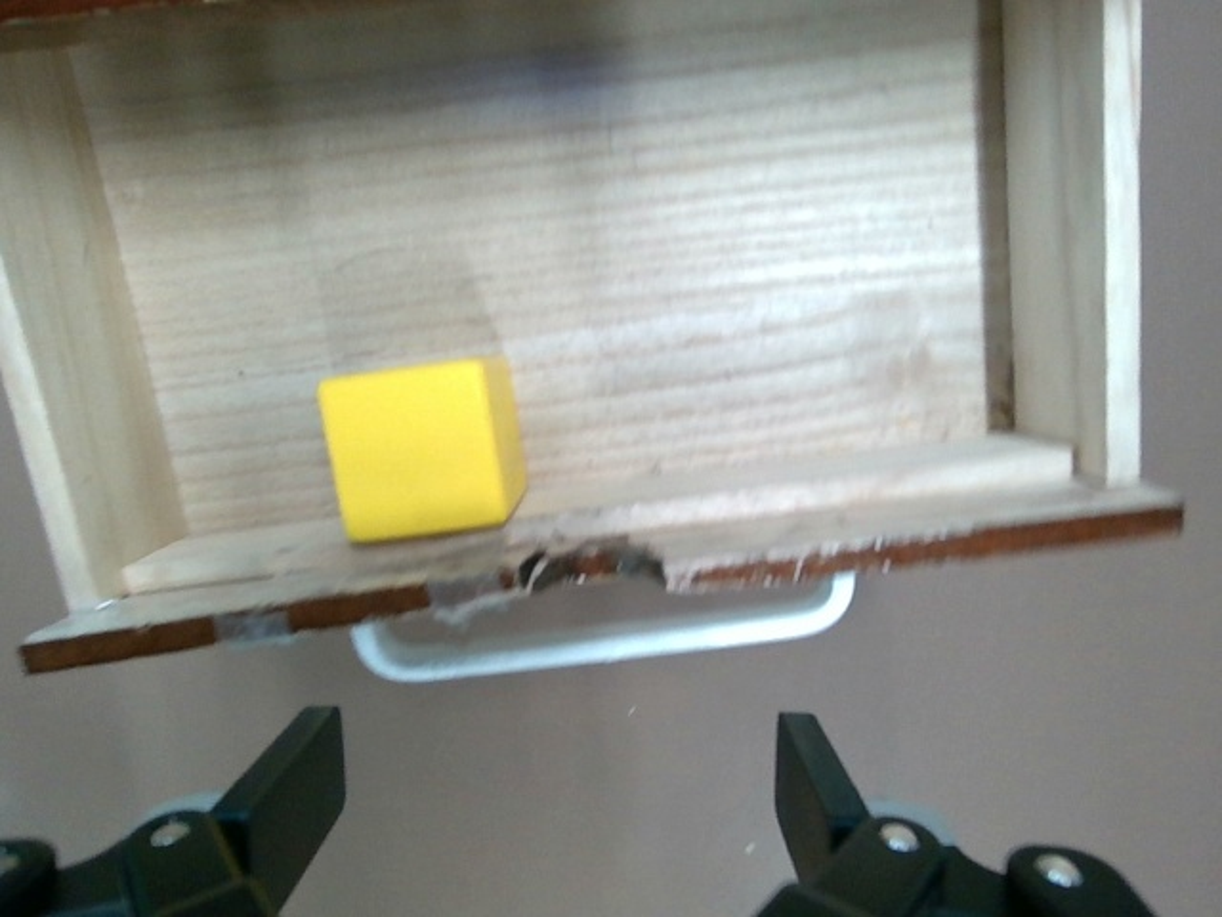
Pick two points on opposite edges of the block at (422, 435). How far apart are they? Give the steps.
Physical size ≈ 5.0 cm
Edges: (411, 366), (438, 535)
Size in pixels = √((438 - 411)² + (535 - 366)²) = 171 px
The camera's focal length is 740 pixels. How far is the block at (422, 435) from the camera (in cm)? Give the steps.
Distance from the camera = focal length · physical size / size in pixels = 740 · 5.0 / 171 = 21.6 cm
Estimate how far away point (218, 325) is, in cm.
25.5
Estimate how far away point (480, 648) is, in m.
0.262
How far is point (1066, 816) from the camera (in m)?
0.408
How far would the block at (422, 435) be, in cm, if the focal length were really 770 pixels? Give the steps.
Distance from the camera = focal length · physical size / size in pixels = 770 · 5.0 / 171 = 22.5 cm
